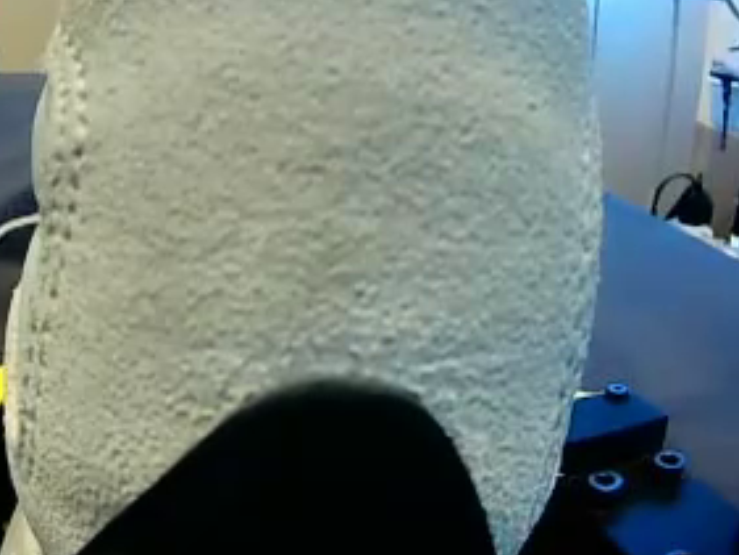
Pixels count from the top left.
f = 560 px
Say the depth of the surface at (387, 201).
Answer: about 4.5 centimetres
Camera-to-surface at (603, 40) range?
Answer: about 221.2 centimetres
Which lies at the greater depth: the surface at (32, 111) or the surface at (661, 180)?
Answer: the surface at (661, 180)
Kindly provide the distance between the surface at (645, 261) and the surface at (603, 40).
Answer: about 235.4 centimetres
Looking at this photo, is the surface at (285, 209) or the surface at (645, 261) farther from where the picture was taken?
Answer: the surface at (645, 261)
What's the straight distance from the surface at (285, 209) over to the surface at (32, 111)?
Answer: about 60.4 centimetres
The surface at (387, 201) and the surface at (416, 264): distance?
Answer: about 0.6 centimetres
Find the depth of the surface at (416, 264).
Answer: about 4.7 centimetres
